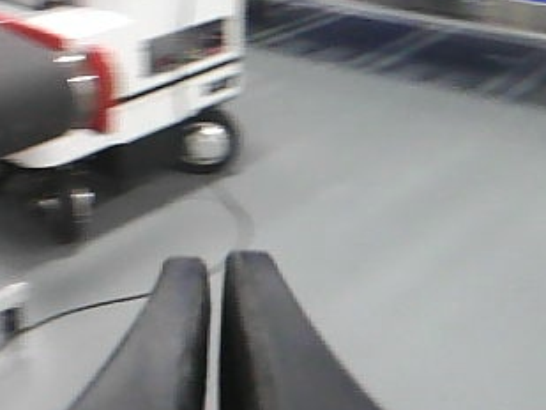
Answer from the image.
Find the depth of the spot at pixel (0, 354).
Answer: Close to 5.8 feet.
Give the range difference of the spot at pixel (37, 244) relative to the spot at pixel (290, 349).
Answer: The spot at pixel (37, 244) is farther by 6.7 feet.
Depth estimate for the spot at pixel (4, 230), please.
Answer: That's 7.2 feet.
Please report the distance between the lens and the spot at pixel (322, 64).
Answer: The spot at pixel (322, 64) sits about 11.4 feet away.
